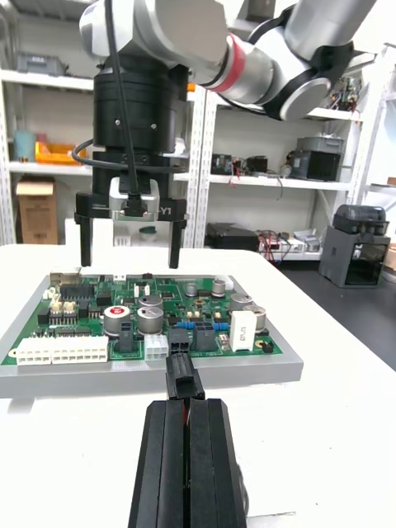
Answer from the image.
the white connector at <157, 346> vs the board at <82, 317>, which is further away the board
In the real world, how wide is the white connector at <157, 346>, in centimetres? about 1.4 centimetres
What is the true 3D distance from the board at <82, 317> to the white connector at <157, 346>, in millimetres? about 84 millimetres
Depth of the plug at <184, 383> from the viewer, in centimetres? about 12.2 centimetres
